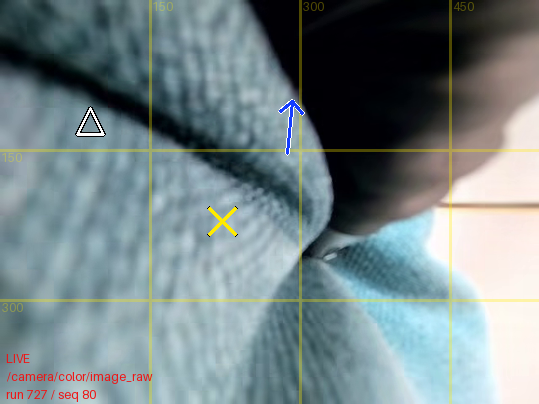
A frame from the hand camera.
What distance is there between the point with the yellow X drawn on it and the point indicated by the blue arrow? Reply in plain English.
Looks like 0.034m.
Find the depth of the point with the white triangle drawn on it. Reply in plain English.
The depth is 0.045m.
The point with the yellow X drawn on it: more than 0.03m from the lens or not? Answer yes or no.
yes
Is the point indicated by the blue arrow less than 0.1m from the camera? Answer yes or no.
yes
